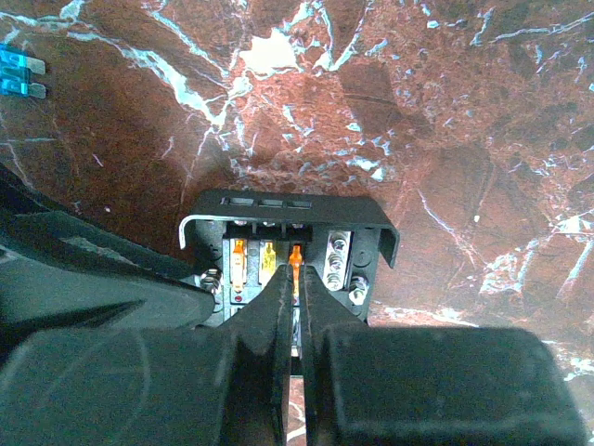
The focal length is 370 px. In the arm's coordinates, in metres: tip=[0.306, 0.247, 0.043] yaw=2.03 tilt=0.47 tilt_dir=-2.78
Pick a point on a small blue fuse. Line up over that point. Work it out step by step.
Small blue fuse: at (17, 67)
Where the gripper would land: (285, 261)
Offset right in the image ≈ -0.102 m
Offset up in the image ≈ 0.077 m
Image right, in the arm's axes = (cos(yaw), sin(yaw)) = (cos(2.03), sin(2.03)) = (-0.443, 0.896)
Image up, in the arm's axes = (-sin(yaw), cos(yaw)) = (-0.896, -0.443)
Move = offset right × image right + offset up × image up = -0.102 × (-0.443, 0.896) + 0.077 × (-0.896, -0.443) = (-0.024, -0.126) m
Target = tip + move = (0.306, 0.247) + (-0.024, -0.126) = (0.282, 0.121) m
Distance to move = √((-0.024)² + (-0.126)²) = 0.128 m
Already lined up (within 0.02 m)? 0.128 ≥ 0.02, so no
